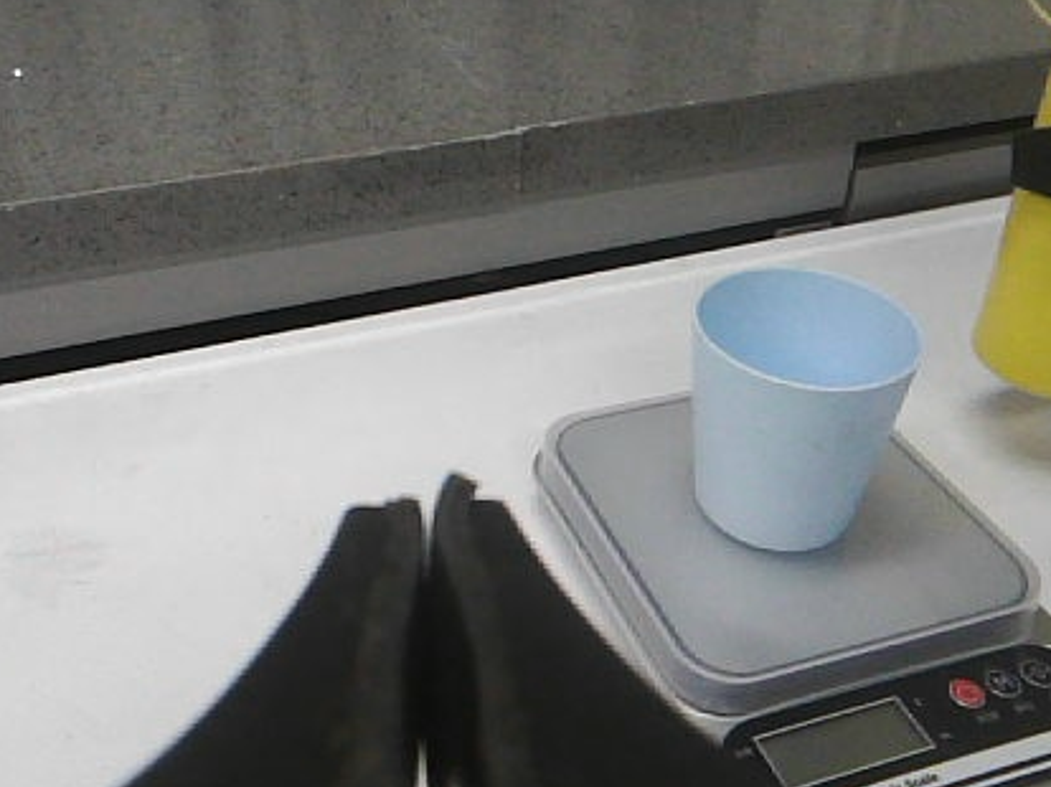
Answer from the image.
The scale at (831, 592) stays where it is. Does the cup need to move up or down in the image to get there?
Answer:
Down.
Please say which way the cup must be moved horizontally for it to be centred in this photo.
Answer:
Left.
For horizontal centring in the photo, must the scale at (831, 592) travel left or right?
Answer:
Left.
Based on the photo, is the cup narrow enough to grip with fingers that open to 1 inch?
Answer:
No.
